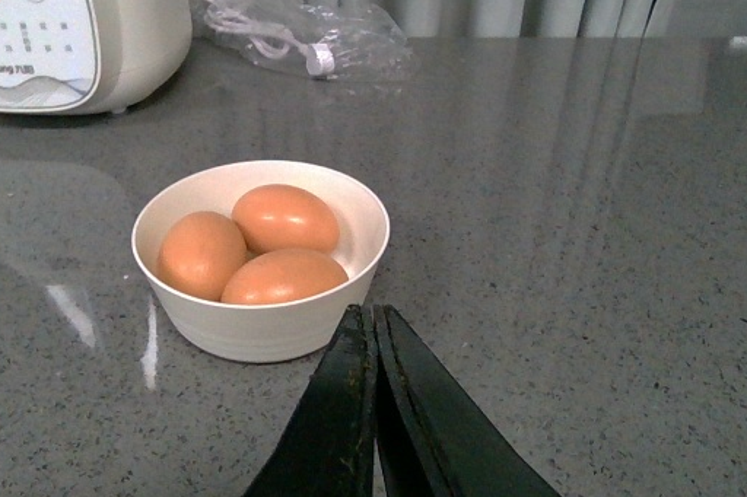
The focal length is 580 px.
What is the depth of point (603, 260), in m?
0.322
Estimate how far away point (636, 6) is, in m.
0.699
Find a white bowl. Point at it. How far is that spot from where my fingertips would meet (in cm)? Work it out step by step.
Where the fingertips would meet: at (354, 321), depth ≈ 10.0 cm
White bowl: at (289, 330), depth ≈ 23.7 cm
Forward = object depth - fingertip depth = 23.7 - 10.0 = 13.7 cm
Right of the fingertips ≈ -1.6 cm
Down from the fingertips ≈ 3.4 cm
Straight-line distance = sqrt(forward^2 + right^2 + down^2) = sqrt(13.7^2 + (-1.6)^2 + 3.4^2) = 14.2 cm
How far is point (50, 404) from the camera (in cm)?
24.2
